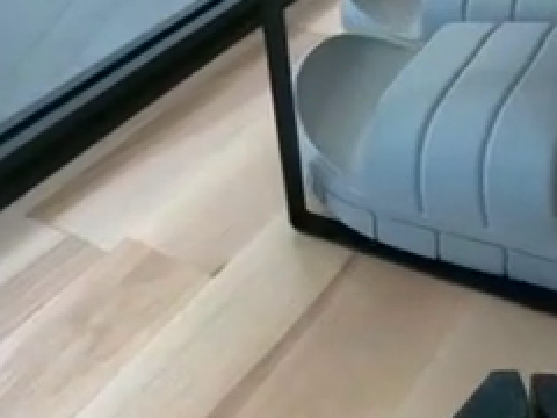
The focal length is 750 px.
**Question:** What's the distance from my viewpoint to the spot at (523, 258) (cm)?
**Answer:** 24.4 centimetres.

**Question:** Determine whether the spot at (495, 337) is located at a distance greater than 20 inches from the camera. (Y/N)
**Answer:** N.

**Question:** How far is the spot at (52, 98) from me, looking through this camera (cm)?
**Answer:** 35.5 centimetres.

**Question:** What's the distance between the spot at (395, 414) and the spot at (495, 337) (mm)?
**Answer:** 45 millimetres.

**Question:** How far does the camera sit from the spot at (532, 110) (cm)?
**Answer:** 23.3 centimetres.

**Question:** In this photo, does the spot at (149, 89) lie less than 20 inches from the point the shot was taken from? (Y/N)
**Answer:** Y.

